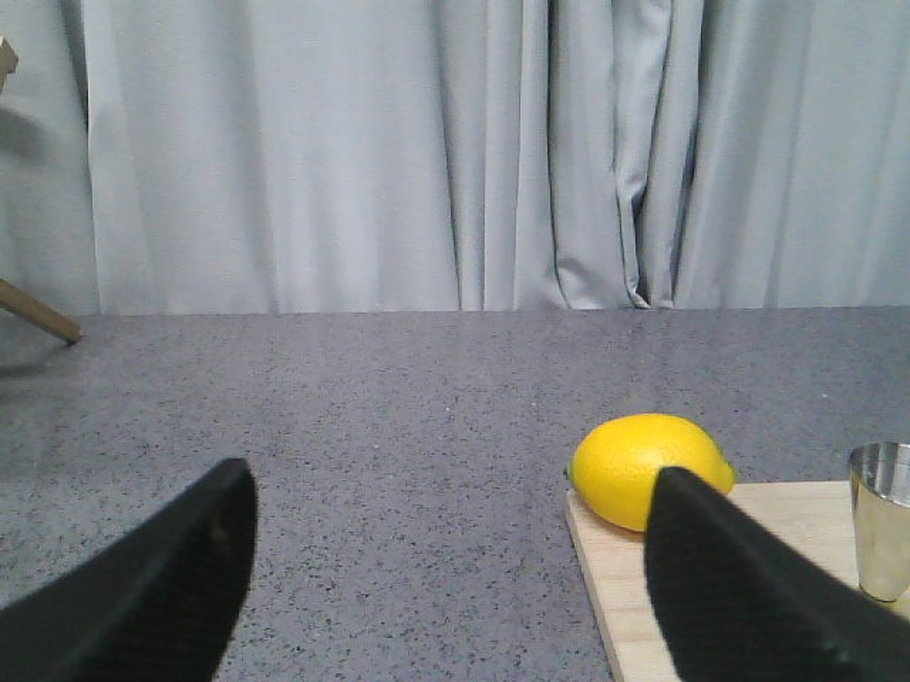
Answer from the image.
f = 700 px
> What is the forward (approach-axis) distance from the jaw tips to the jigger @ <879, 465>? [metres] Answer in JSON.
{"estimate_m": 0.160}
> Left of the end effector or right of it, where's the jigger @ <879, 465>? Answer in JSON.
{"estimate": "right"}
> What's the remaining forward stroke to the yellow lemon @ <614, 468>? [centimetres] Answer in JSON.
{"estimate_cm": 23.7}
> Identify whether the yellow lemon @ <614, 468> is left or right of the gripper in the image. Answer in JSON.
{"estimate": "right"}
